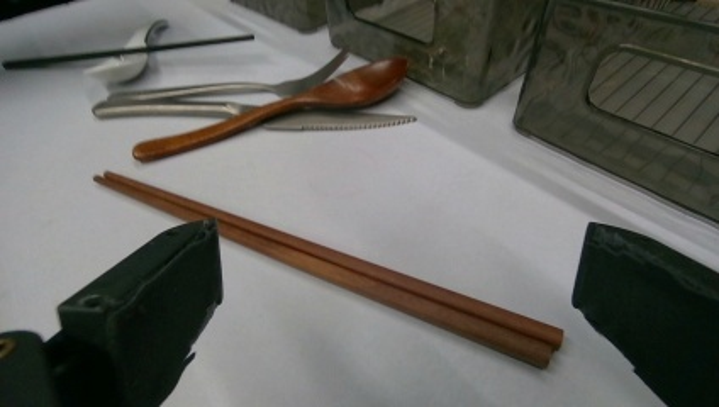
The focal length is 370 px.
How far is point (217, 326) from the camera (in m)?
0.15
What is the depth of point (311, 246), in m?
0.17
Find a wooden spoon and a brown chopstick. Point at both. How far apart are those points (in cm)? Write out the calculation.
Wooden spoon: at (365, 85), depth ≈ 23.7 cm
Brown chopstick: at (268, 241), depth ≈ 17.4 cm
Gap across the image ≈ 10.5 cm
Depth gap = 23.7 − 17.4 = 6.3 cm
Straight-line distance = √(gap across the image² + depth gap²) = √(10.5² + 6.3²) = 12.2 cm
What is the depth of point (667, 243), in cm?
15.7
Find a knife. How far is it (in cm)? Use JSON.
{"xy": [317, 121], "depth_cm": 23.6}
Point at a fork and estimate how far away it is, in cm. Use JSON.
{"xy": [289, 89], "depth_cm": 26.4}
